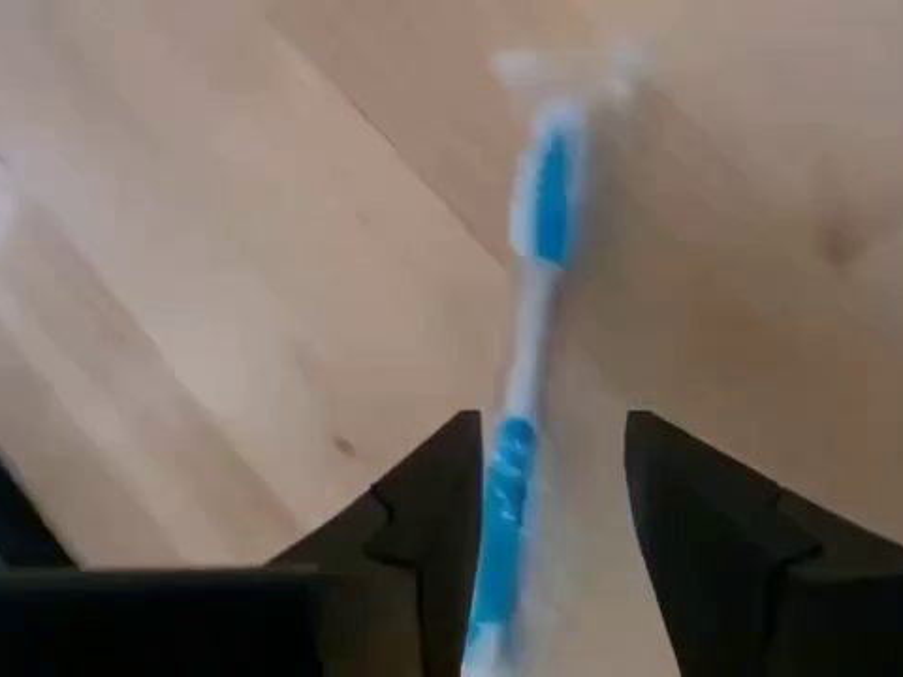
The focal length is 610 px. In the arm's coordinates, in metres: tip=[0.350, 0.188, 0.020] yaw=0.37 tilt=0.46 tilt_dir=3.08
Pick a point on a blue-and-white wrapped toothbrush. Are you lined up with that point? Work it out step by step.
Blue-and-white wrapped toothbrush: pixel (535, 264)
Where the gripper would land: (600, 400)
Gap right in the picture ~ -0.013 m
Gap up in the picture ~ 0.029 m
Picture right, in the arm's axes = (cos(yaw), sin(yaw)) = (cos(0.37), sin(0.37)) = (0.932, 0.362)
Picture up, in the arm's axes = (-sin(yaw), cos(yaw)) = (-0.362, 0.932)
Move = gap right * picture right + gap up * picture up = -0.013 * (0.932, 0.362) + 0.029 * (-0.362, 0.932) = (-0.023, 0.022) m
New position = tip + move = (0.350, 0.188) + (-0.023, 0.022) = (0.327, 0.210) m
Length of the move = sqrt((-0.023)**2 + 0.022**2) = 0.032 m
Lined up (within 0.02 m)? 0.032 >= 0.02, so no
